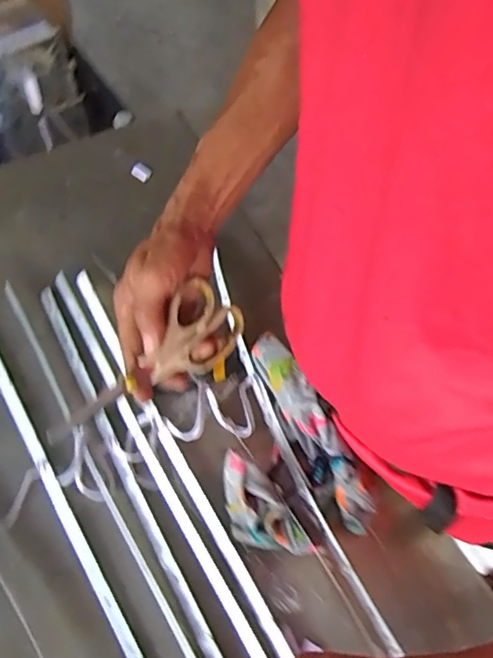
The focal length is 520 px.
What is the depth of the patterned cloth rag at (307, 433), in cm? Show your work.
Edges: (256, 341), (367, 528)
Actual size ≈ 20.8 cm
Size in the image = √((367 − 256)² + (528 − 341)²) = 217 px
Depth = focal length × actual size ÷ size in the image = 520 × 20.8 ÷ 217 = 49.8 cm
